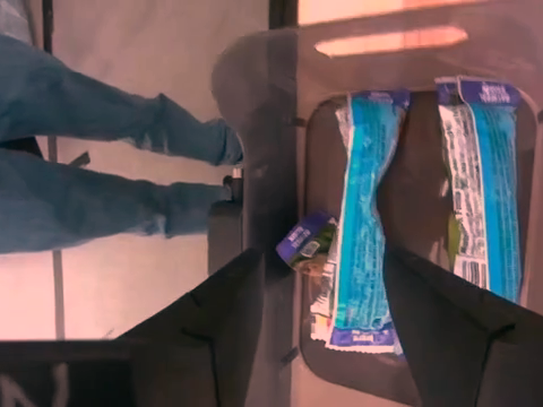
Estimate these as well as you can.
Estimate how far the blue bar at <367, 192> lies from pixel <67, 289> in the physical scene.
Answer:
163.6 centimeters
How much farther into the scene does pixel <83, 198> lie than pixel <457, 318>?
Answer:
54.7 centimeters
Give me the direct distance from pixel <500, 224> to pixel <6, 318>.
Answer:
210.7 centimeters
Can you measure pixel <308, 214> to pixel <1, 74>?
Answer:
49.8 centimeters
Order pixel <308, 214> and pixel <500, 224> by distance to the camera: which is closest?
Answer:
pixel <500, 224>
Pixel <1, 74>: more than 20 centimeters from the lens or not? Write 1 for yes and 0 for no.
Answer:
1
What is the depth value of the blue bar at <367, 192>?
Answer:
16.5 centimeters
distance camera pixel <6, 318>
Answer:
173.5 centimeters
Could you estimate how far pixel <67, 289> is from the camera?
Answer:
151.7 centimeters
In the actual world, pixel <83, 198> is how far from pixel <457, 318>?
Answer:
64.2 centimeters
